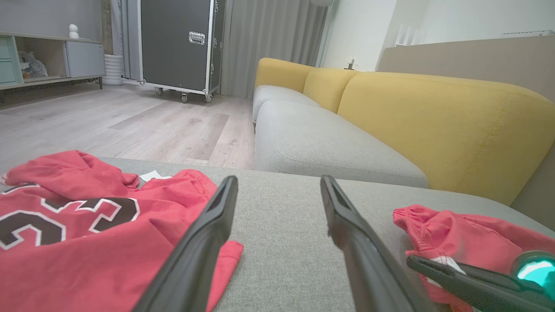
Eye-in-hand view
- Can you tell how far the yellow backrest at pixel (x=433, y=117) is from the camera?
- 792mm
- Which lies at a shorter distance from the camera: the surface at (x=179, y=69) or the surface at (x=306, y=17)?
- the surface at (x=179, y=69)
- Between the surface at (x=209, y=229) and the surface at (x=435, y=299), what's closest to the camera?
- the surface at (x=209, y=229)
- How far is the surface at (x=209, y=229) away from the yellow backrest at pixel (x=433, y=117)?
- 970mm
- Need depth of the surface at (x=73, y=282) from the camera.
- 129mm
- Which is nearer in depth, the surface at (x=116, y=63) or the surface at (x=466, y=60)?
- the surface at (x=466, y=60)
